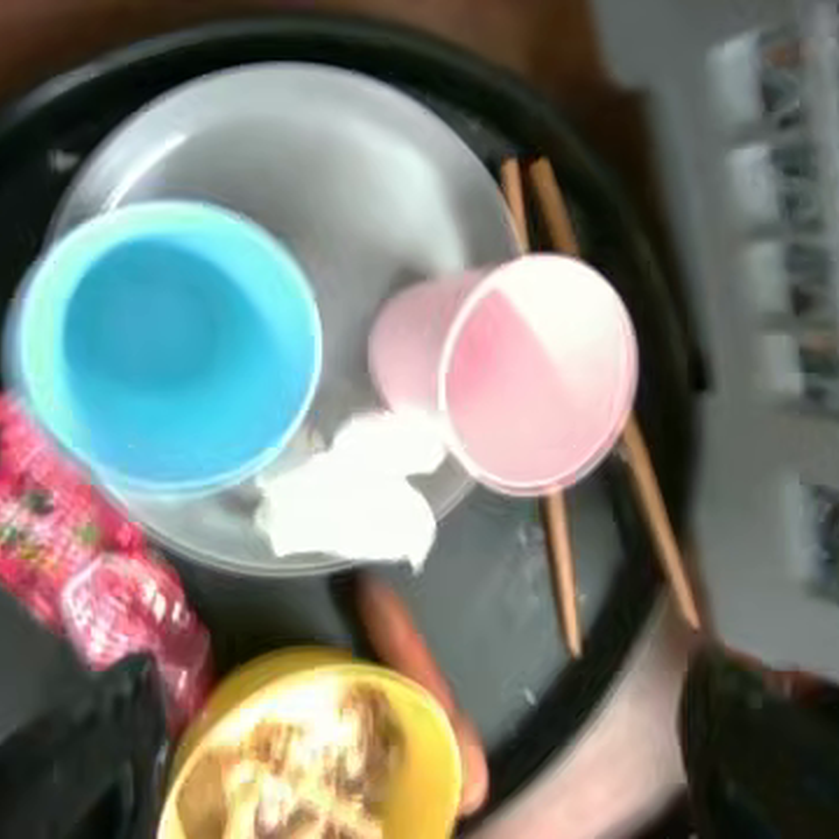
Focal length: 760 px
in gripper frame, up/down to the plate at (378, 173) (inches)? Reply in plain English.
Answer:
For the arm to point straight at the plate at (378, 173), its up/down shift in the gripper's own frame is 1.1 inches up.
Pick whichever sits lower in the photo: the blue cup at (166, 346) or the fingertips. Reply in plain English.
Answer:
The fingertips are lower in the photo.
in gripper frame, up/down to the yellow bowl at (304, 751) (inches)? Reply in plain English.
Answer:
For the arm to point straight at the yellow bowl at (304, 751), its up/down shift in the gripper's own frame is 7.3 inches down.
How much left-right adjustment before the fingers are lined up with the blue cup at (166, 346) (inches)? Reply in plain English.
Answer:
To be in line with the blue cup at (166, 346), the fingertips should slide 3.5 inches left.
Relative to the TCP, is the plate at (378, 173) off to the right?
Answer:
no
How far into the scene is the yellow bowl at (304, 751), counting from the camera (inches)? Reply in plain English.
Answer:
In camera coordinates, the yellow bowl at (304, 751) has a depth of 12.2 inches.
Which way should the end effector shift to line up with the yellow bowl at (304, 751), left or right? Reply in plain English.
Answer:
The yellow bowl at (304, 751) is positioned to the gripper's left.
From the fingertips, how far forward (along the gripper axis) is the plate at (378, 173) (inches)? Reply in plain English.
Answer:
The approach depth from the fingertips to the plate at (378, 173) is about 9.5 inches.
